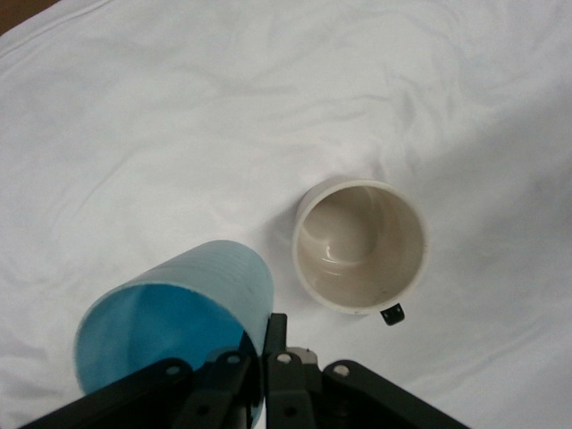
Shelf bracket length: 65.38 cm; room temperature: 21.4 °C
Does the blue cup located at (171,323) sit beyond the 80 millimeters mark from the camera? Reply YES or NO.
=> YES
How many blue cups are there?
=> There is one blue cup.
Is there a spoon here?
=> No, there's no spoon.
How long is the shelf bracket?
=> 65.38 cm
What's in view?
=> A light blue cup, a white mug with a dark handle, a white cloth and a black gripper are in view.
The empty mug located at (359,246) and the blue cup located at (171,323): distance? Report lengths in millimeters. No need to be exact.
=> about 182 millimeters
